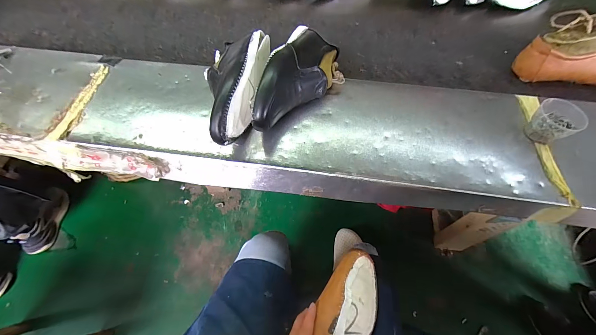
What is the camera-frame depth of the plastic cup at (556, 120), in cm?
41.2
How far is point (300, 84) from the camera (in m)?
0.40
